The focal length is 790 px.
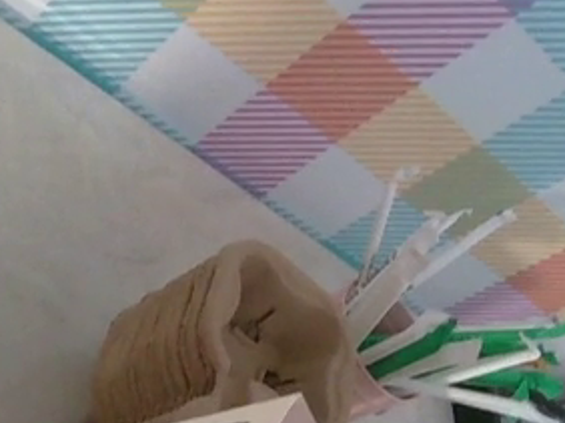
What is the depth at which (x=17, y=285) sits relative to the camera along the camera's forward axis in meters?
0.483

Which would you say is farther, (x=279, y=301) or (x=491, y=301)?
(x=491, y=301)

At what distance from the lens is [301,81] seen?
2.205 feet

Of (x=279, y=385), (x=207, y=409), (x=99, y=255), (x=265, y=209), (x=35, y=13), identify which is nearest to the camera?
(x=207, y=409)

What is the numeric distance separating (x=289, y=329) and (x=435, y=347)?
84 mm

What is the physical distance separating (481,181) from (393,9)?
0.668 ft

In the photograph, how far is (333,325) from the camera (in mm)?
462

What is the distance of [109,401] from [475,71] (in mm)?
406

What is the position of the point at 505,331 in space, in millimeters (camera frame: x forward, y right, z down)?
(536, 147, 81)

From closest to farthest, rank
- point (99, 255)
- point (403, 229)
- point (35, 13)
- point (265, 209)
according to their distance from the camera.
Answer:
point (99, 255)
point (35, 13)
point (265, 209)
point (403, 229)

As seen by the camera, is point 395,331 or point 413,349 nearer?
point 413,349

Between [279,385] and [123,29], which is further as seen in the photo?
[123,29]

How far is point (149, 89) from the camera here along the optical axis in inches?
26.57

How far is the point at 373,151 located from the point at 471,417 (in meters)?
0.288

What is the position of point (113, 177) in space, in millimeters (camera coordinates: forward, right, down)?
(600, -130, -26)

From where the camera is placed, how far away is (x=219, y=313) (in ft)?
1.301

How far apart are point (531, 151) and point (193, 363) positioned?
1.459 ft

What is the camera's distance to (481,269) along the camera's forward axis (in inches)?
33.25

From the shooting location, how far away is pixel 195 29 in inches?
24.96

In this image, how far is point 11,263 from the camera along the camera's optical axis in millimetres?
489

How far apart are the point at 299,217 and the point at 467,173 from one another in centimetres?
16.1

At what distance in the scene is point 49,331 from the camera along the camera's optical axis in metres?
0.485

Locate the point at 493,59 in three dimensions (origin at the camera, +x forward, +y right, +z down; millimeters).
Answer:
(657, 163, -116)
